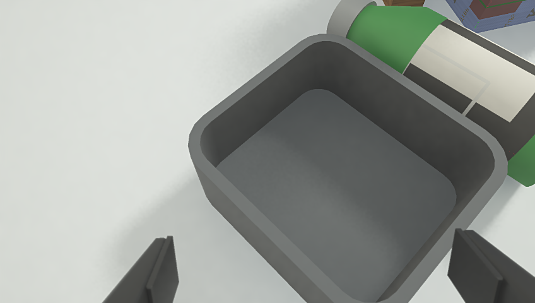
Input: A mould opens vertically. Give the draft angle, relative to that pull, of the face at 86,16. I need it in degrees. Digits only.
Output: 90
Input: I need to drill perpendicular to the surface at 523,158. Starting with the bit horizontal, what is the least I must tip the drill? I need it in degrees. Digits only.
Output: 13
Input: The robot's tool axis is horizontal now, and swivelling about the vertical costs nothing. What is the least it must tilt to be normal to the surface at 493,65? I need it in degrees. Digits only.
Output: 80
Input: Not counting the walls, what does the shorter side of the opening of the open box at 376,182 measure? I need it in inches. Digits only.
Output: 4
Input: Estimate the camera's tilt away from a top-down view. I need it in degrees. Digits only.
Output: 29
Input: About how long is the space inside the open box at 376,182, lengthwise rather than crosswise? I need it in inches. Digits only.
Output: 4
